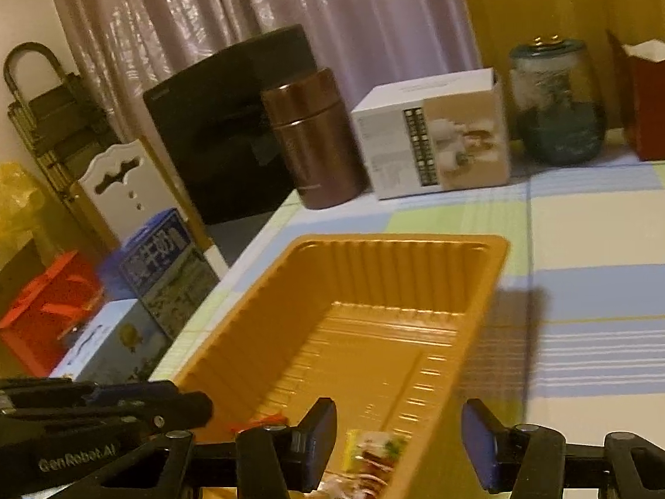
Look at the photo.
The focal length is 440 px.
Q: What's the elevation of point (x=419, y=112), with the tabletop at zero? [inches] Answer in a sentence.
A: Point (x=419, y=112) is 4.5 inches above the tabletop.
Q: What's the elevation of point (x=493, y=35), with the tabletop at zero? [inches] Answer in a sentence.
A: Relative to the tabletop, the height of point (x=493, y=35) is 6.9 inches.
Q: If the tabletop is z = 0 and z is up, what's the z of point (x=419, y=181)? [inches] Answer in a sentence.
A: Relative to the tabletop, the height of point (x=419, y=181) is 0.8 inches.
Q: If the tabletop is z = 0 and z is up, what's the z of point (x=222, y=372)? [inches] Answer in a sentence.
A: Relative to the tabletop, the height of point (x=222, y=372) is 1.9 inches.
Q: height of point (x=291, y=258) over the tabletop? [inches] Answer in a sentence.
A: Point (x=291, y=258) is 2.5 inches above the tabletop.
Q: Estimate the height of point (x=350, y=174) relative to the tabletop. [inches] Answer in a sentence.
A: Relative to the tabletop, the height of point (x=350, y=174) is 1.4 inches.
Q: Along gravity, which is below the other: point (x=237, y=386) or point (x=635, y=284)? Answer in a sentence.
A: Of point (x=237, y=386) and point (x=635, y=284), point (x=635, y=284) is lower.
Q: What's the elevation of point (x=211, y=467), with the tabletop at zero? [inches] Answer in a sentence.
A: Measured up from the tabletop, point (x=211, y=467) is at 7.4 inches.
